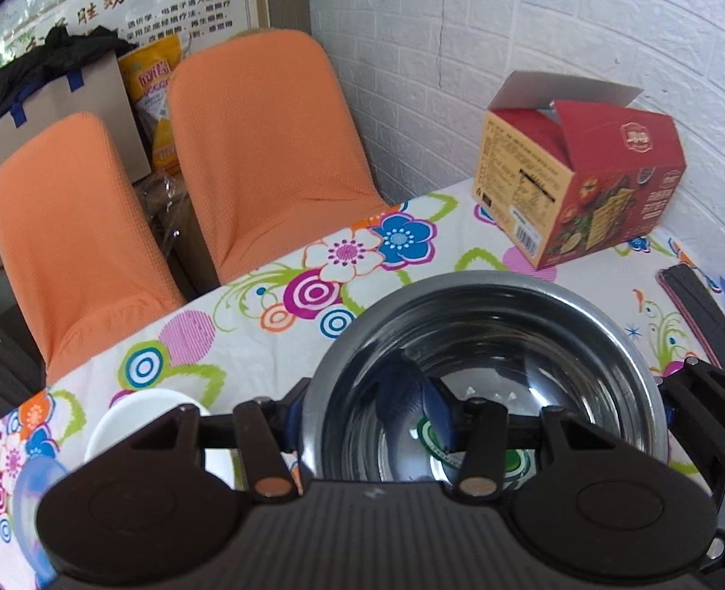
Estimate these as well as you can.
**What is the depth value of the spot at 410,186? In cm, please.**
84.9 centimeters.

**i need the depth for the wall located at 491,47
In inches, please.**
16.9 inches.

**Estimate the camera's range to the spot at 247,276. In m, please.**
0.304 meters.

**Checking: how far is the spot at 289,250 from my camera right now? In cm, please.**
66.6 centimeters.

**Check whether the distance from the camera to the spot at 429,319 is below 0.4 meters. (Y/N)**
Y.

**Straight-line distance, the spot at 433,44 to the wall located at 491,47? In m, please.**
0.145 meters.

